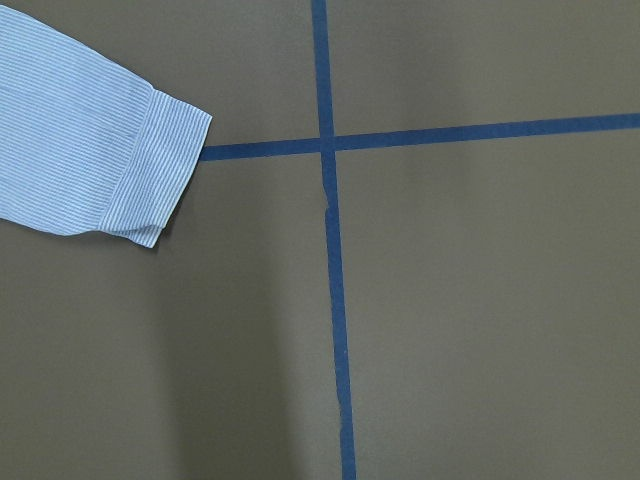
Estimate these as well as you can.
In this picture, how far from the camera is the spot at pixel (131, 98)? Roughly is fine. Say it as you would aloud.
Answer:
thirty-two centimetres
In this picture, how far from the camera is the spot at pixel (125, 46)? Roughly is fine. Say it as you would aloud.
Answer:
thirty-two centimetres
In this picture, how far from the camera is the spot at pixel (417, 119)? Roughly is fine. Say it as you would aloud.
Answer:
thirty-two centimetres
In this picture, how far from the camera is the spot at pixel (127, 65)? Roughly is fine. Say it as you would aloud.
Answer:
thirty-two centimetres
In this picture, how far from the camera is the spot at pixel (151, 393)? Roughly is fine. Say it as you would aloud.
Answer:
thirty-three centimetres
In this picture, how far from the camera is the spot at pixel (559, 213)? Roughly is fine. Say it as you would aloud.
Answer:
thirty-two centimetres
